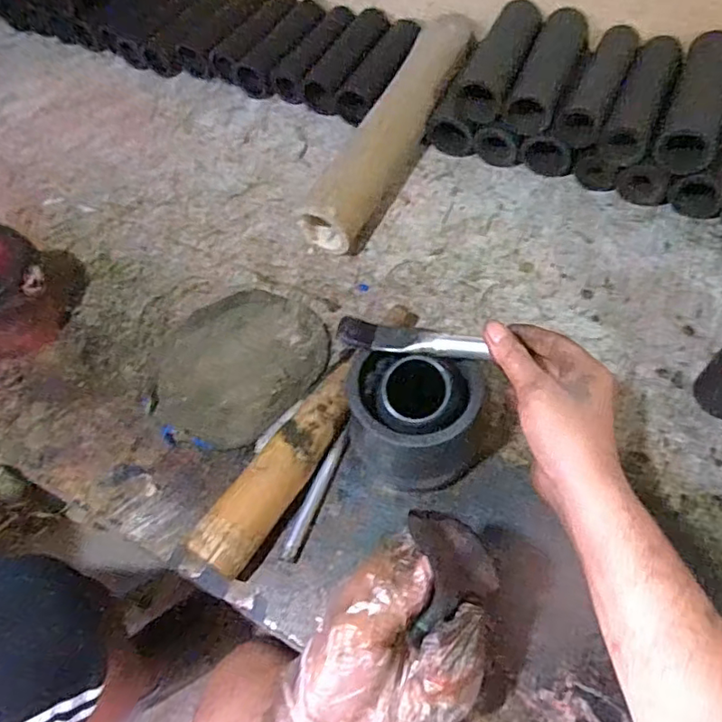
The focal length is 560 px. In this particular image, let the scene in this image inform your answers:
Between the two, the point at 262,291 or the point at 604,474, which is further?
the point at 262,291

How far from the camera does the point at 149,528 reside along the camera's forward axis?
495mm

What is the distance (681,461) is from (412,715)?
0.309 metres

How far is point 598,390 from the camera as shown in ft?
1.211

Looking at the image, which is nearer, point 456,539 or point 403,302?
point 456,539

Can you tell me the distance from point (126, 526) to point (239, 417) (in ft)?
0.428

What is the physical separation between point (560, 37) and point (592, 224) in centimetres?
24.2

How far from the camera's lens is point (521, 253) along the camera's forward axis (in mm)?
617

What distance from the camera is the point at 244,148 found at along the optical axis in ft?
2.455

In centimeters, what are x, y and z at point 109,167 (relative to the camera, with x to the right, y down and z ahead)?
(-33.7, -26.1, 75.3)

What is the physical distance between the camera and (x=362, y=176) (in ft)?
1.981

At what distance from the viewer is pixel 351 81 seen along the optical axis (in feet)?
2.438

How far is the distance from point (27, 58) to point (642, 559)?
3.710 feet

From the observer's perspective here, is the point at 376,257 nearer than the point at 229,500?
No

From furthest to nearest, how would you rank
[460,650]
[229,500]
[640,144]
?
[640,144], [229,500], [460,650]

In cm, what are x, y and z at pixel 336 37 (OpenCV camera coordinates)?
(-3.5, -46.3, 78.0)

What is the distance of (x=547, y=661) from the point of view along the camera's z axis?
416 millimetres

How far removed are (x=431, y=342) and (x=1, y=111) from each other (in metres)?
0.812

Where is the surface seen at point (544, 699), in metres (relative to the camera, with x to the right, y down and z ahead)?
(0.131, 0.240, 0.405)

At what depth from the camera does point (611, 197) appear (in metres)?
0.638

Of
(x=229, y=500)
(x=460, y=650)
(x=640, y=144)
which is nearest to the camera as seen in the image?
(x=460, y=650)

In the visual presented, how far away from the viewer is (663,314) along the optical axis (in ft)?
1.830

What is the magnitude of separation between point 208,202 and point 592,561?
587 mm
